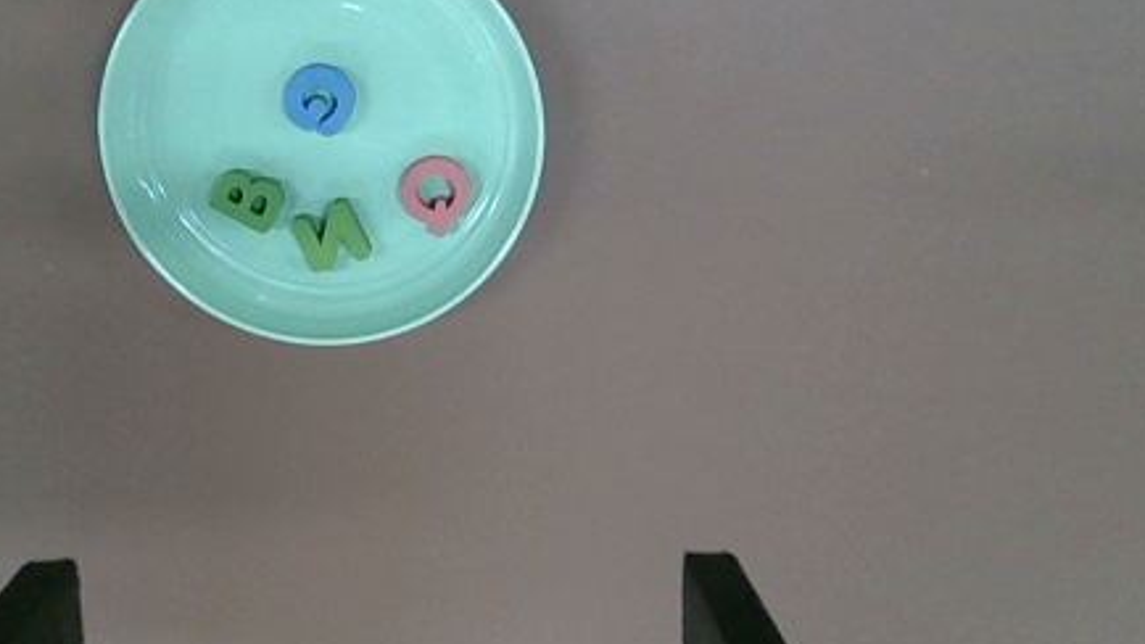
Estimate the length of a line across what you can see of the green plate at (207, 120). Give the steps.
True size ≈ 19.8 cm
Opposite edges: (101, 129), (542, 129)
Size in pixels = 542 - 101 = 441 px
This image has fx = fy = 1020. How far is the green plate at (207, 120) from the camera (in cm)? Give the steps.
Distance from the camera = focal length · true size / size in pixels = 1020 · 19.8 / 441 = 45.8 cm
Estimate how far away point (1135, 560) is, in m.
0.558
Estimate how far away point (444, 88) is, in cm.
47.1
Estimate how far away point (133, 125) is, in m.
0.464
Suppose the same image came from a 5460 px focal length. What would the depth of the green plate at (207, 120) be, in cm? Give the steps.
Distance from the camera = focal length · true size / size in pixels = 5460 · 19.8 / 441 = 245.1 cm
